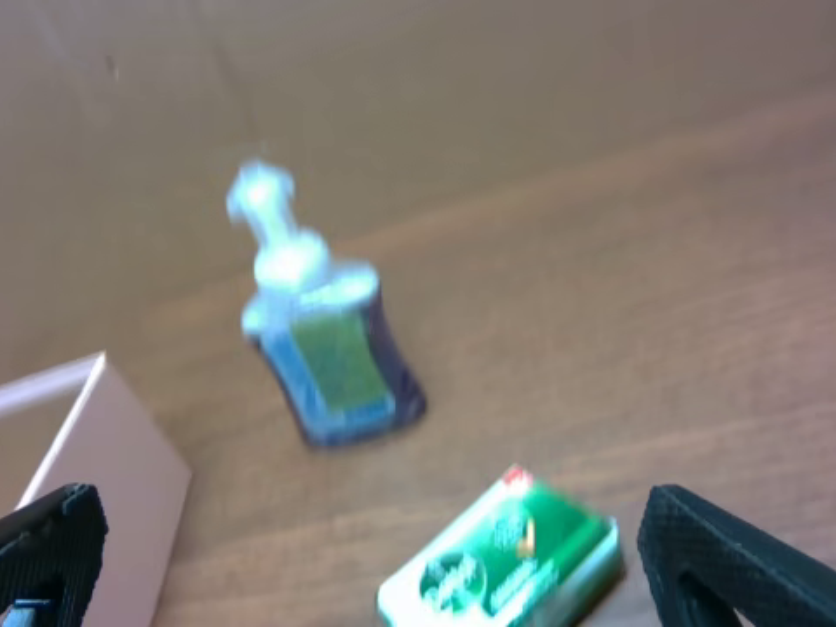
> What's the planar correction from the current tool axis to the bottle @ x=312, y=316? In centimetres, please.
Left: 2.9 centimetres, down: 5.6 centimetres.
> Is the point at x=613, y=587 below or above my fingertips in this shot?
Below.
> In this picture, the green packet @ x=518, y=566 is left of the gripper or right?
Right.
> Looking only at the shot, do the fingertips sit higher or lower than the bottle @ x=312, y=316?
Lower.
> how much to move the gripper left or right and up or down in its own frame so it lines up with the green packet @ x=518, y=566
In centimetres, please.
Right: 6.0 centimetres, down: 11.1 centimetres.
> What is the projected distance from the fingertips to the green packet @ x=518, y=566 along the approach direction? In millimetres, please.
87 millimetres.
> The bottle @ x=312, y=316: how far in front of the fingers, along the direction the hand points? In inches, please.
7.9 inches.
